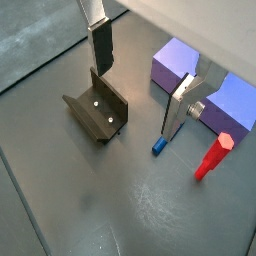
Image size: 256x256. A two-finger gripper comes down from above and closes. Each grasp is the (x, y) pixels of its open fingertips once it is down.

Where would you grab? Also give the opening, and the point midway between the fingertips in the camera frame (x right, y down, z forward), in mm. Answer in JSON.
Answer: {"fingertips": [[204, 141], [228, 167]], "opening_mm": 43, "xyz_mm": [144, 31, 245]}

